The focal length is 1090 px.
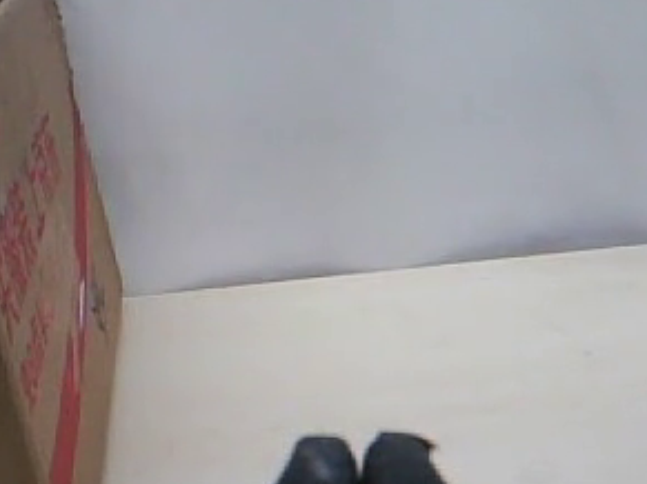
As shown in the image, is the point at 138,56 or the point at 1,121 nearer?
the point at 1,121

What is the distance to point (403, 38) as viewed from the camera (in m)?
0.686

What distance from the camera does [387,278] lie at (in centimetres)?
72.6

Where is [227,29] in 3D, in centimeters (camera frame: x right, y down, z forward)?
(-5.9, -13.1, 67.8)

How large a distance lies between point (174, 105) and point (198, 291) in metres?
0.127

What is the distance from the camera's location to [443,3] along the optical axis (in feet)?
2.229

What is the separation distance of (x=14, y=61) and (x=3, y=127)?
0.059 meters

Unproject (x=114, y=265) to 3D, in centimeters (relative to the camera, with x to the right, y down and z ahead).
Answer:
(-13.4, 1.5, 70.5)

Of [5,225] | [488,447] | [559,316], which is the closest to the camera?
[5,225]

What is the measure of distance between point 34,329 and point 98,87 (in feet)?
0.950

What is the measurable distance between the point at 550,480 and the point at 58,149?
297mm

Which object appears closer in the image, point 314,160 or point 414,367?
point 414,367

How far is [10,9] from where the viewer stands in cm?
50.9

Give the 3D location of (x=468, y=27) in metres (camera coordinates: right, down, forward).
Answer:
(0.090, -0.134, 0.687)

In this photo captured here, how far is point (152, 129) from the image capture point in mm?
699

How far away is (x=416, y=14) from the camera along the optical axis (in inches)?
26.83

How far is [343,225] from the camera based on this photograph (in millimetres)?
734

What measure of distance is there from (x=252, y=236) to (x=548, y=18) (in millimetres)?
236

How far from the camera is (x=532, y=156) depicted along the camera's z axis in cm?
72.4

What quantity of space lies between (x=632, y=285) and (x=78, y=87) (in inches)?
14.45

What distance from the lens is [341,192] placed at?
0.724m

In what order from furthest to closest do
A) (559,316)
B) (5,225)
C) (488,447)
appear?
1. (559,316)
2. (488,447)
3. (5,225)

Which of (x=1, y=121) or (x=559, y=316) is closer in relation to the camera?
(x=1, y=121)
